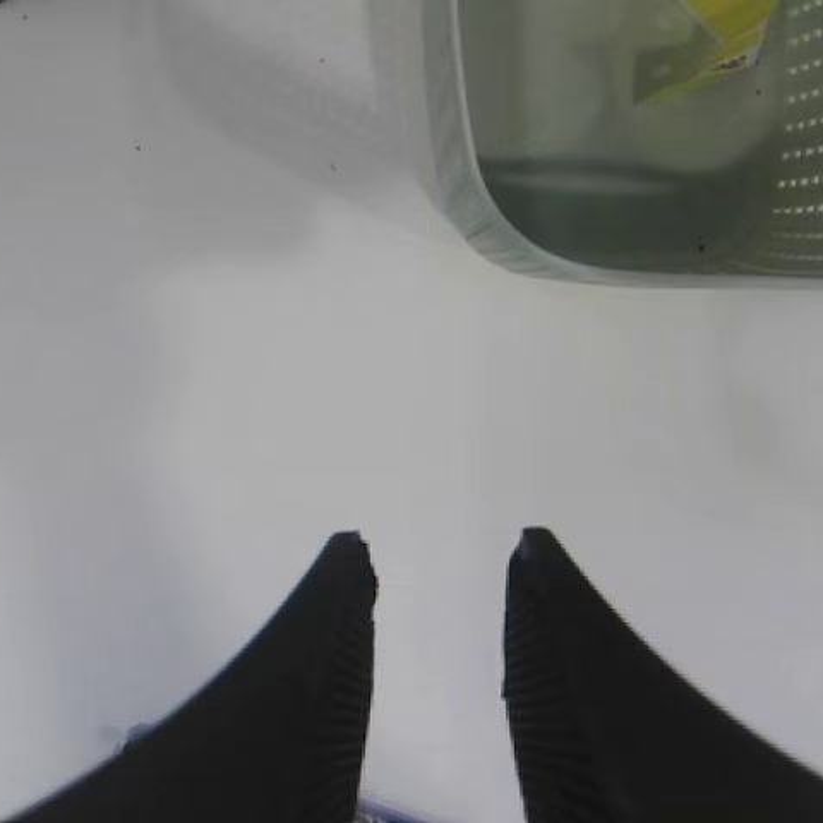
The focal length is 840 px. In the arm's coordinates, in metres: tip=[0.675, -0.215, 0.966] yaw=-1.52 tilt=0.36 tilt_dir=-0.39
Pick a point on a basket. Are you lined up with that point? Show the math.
Basket: at (475, 191)
Spot straight below the gripper: (345, 403)
Error right in the picture: about 0.027 m
Error up in the picture: about 0.064 m
Picture right, in the arm's axes = (cos(yaw), sin(yaw)) = (cos(-1.52), sin(-1.52)) = (0.051, -0.999)
Picture up, in the arm's axes = (-sin(yaw), cos(yaw)) = (0.999, 0.051)
Move = error right * picture right + error up * picture up = 0.027 * (0.051, -0.999) + 0.064 * (0.999, 0.051) = (0.065, -0.024) m
New position = tip + move = (0.675, -0.215) + (0.065, -0.024) = (0.740, -0.239) m
Distance to move = sqrt(0.065^2 + (-0.024)^2) = 0.069 m
Lined up (within 0.02 m)? 0.069 >= 0.02, so no
